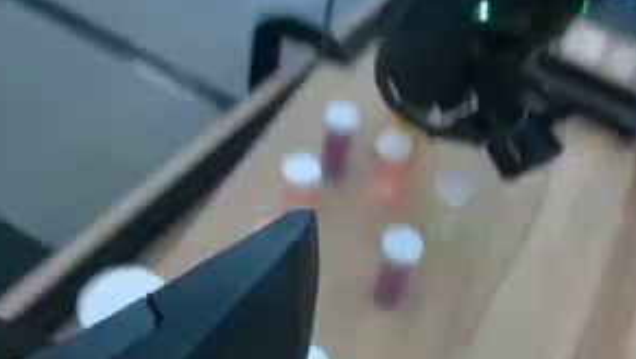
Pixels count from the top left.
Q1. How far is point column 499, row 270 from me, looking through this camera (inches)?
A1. 23.2

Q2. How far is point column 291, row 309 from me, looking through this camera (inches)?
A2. 3.7

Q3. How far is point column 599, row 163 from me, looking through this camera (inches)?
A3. 27.3

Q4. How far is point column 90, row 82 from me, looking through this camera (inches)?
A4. 75.4

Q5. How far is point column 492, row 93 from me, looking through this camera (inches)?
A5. 17.8

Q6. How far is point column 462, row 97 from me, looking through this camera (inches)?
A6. 16.9

